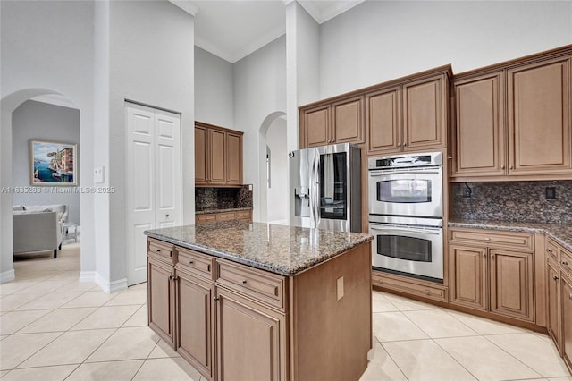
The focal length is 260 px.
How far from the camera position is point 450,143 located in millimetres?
2635

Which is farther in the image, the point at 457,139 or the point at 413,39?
the point at 413,39

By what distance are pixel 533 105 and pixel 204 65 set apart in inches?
196

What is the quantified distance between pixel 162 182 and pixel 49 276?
2.09 metres

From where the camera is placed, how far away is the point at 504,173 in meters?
2.41

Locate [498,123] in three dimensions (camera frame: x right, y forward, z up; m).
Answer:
(2.02, 2.44, 0.63)

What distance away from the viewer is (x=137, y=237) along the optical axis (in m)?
3.34

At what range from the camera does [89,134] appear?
3.49m

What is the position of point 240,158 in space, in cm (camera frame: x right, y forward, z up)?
(-91, 518, 64)

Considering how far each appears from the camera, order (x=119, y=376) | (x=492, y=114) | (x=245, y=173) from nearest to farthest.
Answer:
(x=119, y=376), (x=492, y=114), (x=245, y=173)

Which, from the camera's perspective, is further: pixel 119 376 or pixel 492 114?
pixel 492 114

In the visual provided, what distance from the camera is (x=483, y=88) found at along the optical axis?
8.24 ft

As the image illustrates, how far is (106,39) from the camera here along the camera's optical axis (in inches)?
122

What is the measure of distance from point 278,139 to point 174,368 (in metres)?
7.10

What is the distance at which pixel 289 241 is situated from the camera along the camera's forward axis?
1.58 m

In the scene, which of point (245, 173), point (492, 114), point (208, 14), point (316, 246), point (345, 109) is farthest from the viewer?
point (245, 173)

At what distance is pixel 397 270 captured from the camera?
110 inches

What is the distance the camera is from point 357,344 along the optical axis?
1.57m

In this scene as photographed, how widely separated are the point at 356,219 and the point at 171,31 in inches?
146

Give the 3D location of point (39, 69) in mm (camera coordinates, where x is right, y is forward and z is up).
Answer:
(-3201, 3332, 1574)

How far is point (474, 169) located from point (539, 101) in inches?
29.2

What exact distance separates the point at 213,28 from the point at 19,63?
2.77 meters

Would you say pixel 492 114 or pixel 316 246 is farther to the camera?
pixel 492 114
